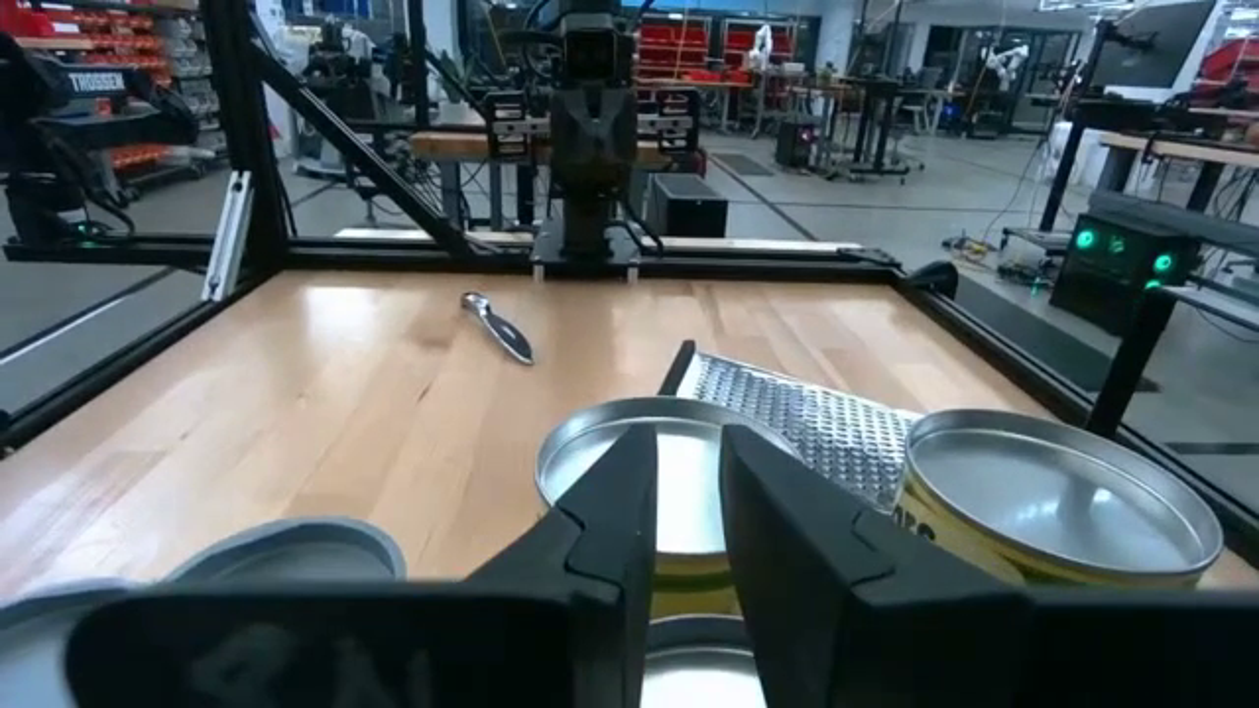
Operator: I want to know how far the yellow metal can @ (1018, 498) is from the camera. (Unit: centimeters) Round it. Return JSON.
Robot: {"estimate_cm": 24}
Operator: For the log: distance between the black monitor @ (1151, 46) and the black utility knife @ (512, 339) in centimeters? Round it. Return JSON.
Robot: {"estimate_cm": 334}
